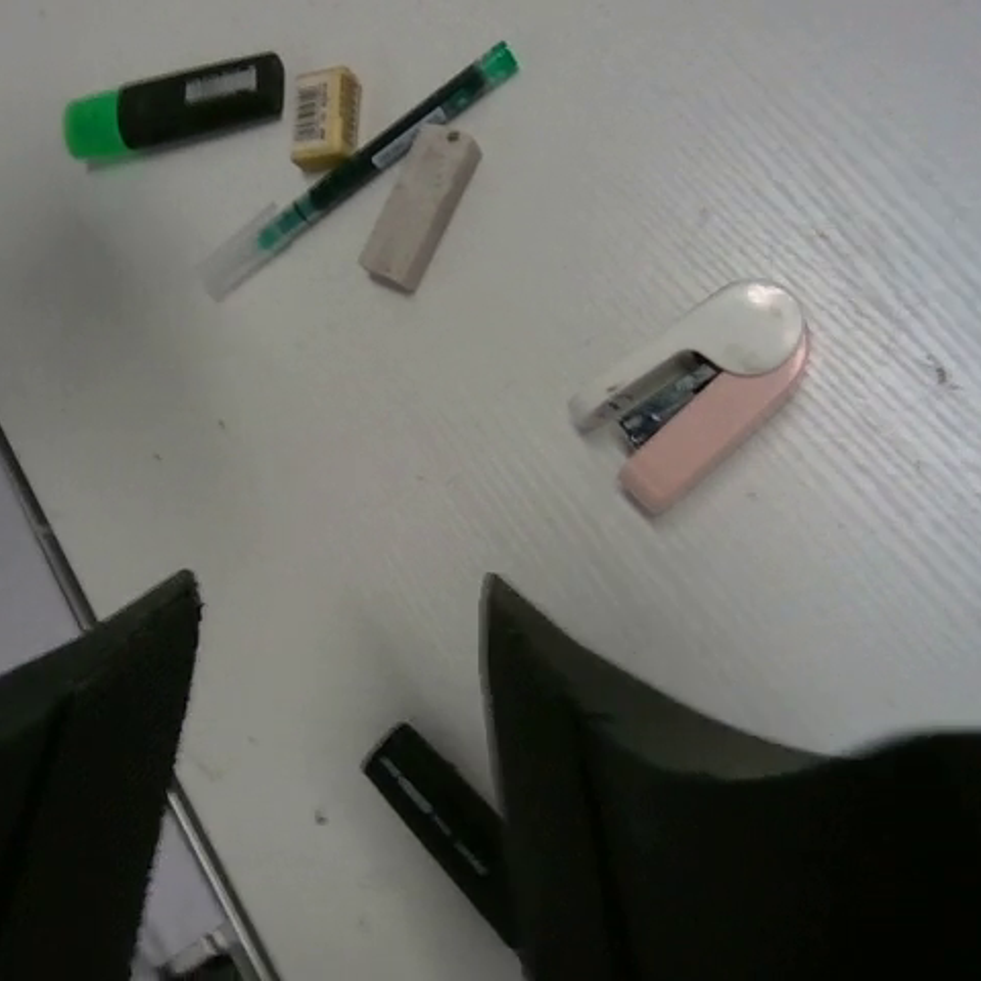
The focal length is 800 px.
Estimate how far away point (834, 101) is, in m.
0.229
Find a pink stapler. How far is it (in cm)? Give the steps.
Location: (691, 393)
Opposite edges: (664, 335), (744, 439)
Span in pixels = √((744 − 664)² + (439 − 335)²) = 131 px
True span ≈ 3.6 cm
Depth = focal length × true span ÷ span in pixels = 800 × 3.6 ÷ 131 = 22.0 cm
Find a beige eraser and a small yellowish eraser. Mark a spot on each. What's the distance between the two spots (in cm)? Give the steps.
Beige eraser: pixel (442, 162), depth ≈ 27.2 cm
Small yellowish eraser: pixel (328, 101), depth ≈ 29.0 cm
Difference across the image ≈ 5.0 cm
Depth difference = 29.0 − 27.2 = 1.8 cm
Total distance = √(difference across the image² + depth difference²) = √(5.0² + 1.8²) = 5.3 cm
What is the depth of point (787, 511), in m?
0.230
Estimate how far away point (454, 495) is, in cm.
27.7
